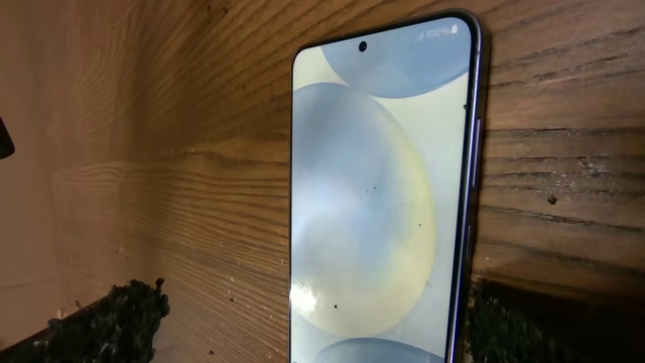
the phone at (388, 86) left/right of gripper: Right.
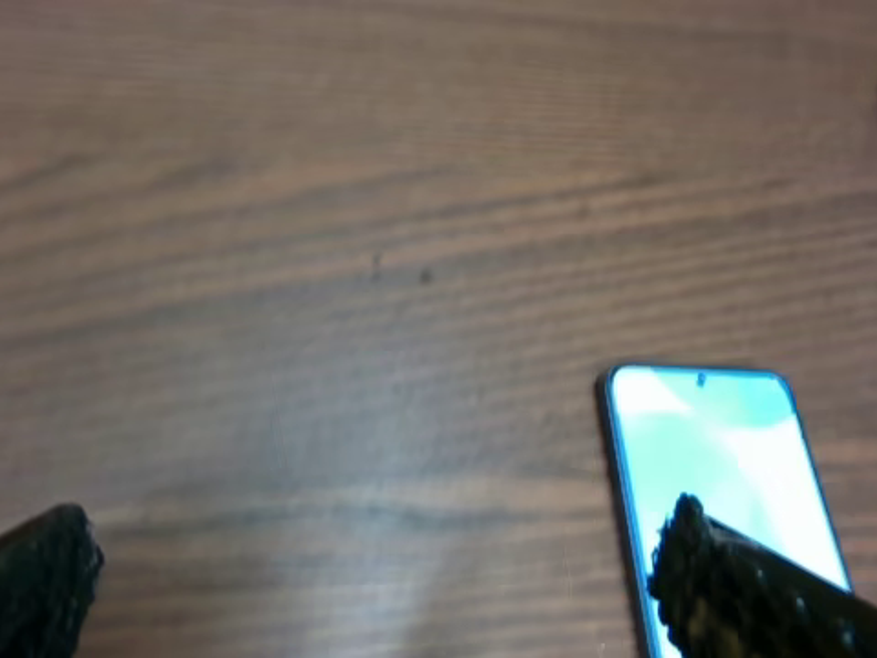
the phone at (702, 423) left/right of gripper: Right.
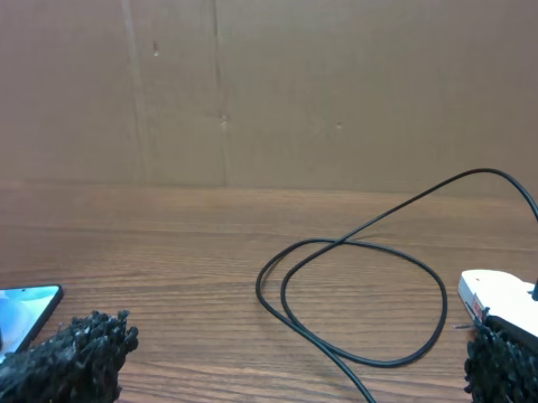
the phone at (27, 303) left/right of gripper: Left.
